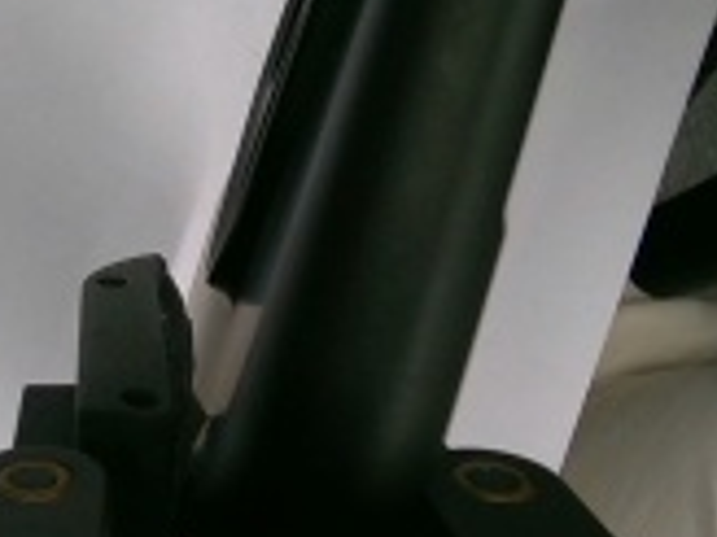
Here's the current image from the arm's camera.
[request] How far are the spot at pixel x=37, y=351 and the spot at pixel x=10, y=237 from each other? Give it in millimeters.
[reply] 28
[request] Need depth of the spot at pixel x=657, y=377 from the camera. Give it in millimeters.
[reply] 414
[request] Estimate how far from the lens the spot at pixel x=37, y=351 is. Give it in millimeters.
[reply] 216
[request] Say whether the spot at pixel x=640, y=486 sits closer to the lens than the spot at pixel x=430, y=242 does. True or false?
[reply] False.
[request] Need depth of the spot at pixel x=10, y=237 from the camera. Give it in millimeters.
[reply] 215
